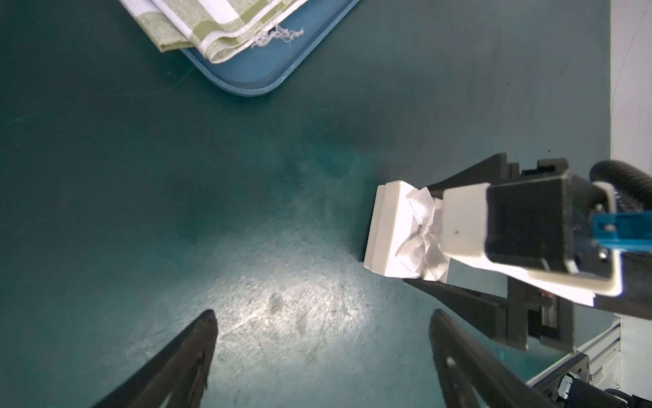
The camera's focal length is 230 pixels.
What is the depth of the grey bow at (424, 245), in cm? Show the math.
Actual size ≈ 5.8 cm
Edge pixels: (419, 274), (433, 200)
Size in pixels = √((433 − 419)² + (274 − 200)²) = 75 px
Distance from the camera = focal length × actual size / size in pixels = 230 × 5.8 / 75 = 17.8 cm
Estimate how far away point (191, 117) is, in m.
0.152
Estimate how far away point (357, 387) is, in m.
0.211
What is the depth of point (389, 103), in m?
0.227
